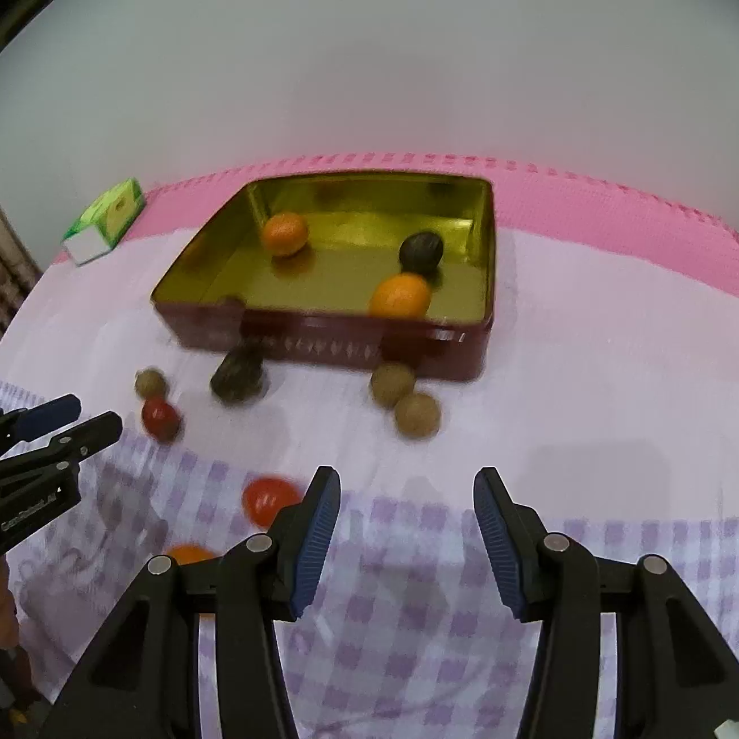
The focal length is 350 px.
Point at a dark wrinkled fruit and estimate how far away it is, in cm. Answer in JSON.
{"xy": [422, 250], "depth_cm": 24.3}
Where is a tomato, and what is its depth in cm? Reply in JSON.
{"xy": [264, 496], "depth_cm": 15.1}
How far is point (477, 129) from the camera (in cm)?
33.7
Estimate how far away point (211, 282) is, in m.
0.271
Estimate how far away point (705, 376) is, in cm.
20.4
